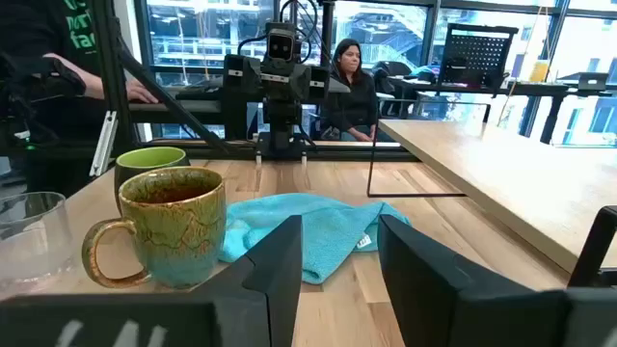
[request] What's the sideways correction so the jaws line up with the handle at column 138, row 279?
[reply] 17.9 centimeters to the left.
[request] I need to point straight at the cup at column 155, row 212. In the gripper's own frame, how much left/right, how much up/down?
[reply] 15.2 centimeters to the left, 7.4 centimeters down.
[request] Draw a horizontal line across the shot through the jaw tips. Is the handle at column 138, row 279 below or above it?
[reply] Below.
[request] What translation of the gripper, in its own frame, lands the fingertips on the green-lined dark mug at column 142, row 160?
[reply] 24.7 centimeters to the left, 7.7 centimeters down, 30.8 centimeters forward.
